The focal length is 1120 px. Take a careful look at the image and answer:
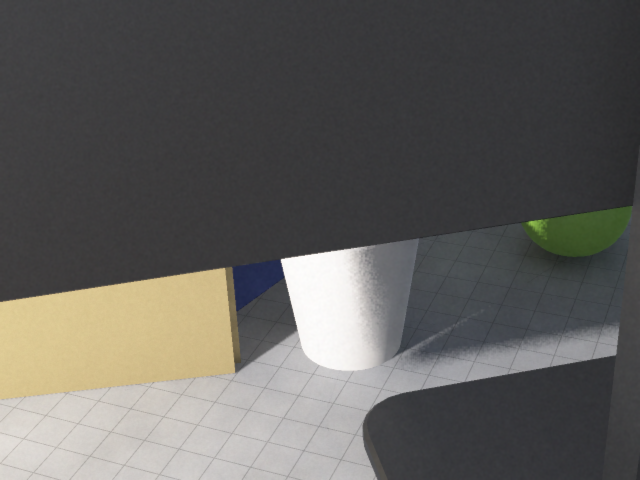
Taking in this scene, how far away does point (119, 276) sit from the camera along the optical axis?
359 mm

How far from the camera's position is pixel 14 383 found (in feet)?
1.78

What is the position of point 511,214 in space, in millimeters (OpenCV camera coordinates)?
(65, -9, 382)

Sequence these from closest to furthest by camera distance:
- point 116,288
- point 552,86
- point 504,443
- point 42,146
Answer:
point 42,146, point 552,86, point 504,443, point 116,288

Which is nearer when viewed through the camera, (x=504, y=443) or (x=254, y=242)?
(x=254, y=242)

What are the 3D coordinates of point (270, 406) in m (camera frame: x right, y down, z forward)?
(-0.024, 0.079, 0.534)

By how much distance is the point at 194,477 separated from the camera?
0.49 meters

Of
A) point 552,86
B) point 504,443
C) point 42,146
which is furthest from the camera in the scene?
point 504,443

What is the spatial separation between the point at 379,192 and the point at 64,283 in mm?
105

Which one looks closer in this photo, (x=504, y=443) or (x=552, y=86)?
(x=552, y=86)

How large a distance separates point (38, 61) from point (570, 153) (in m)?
0.17

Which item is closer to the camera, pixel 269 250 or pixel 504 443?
pixel 269 250

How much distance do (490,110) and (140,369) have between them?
0.26m

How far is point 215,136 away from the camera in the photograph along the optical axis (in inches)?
13.52

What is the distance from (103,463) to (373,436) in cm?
12.2

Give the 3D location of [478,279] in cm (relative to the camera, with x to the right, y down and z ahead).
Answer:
(8.8, 2.2, 62.4)

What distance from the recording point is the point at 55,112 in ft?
1.08

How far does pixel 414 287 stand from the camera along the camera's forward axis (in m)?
0.62

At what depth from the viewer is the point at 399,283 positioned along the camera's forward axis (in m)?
0.53

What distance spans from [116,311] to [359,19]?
0.24 metres

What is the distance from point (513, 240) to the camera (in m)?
0.66

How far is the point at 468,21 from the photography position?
344 mm

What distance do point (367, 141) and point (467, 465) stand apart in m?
0.18
